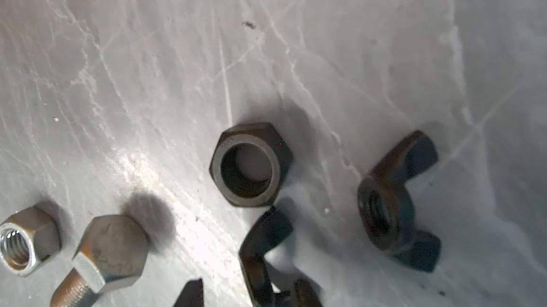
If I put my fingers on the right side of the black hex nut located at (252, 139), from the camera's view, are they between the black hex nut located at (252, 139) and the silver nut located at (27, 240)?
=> no
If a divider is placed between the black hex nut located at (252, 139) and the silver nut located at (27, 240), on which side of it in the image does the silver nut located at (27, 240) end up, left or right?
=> left
